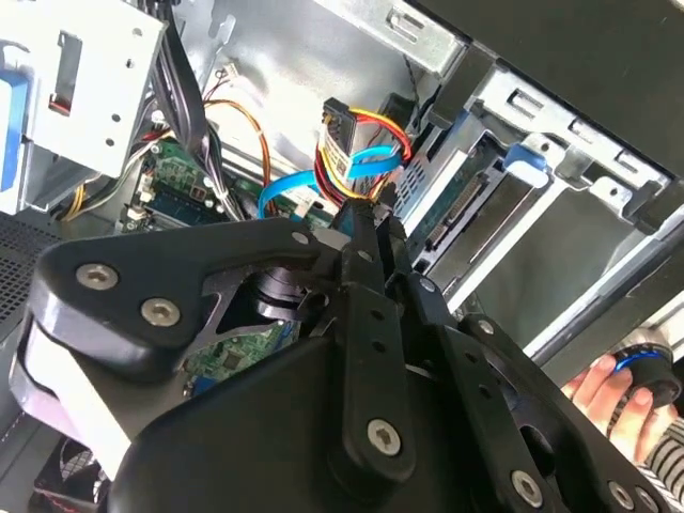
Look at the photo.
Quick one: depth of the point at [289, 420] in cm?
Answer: approximately 6.6 centimeters
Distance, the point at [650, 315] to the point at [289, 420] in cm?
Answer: approximately 17.6 centimeters
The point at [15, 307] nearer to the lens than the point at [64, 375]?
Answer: no
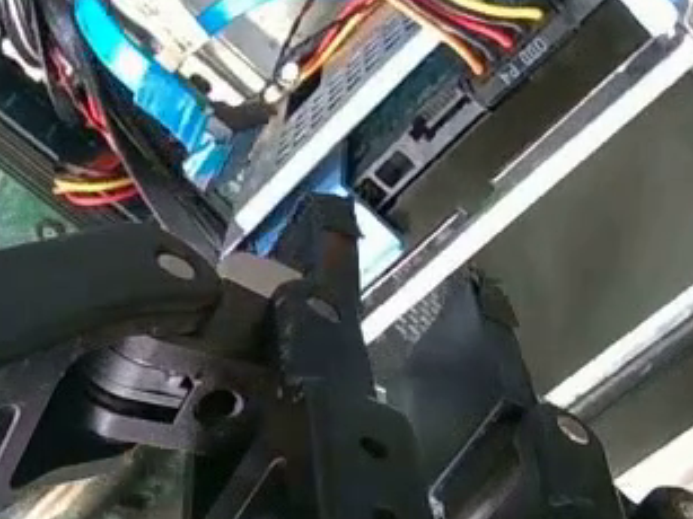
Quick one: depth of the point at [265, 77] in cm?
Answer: approximately 34.1 centimeters
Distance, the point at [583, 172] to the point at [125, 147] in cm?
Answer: approximately 15.9 centimeters
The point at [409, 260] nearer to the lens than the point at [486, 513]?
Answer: no
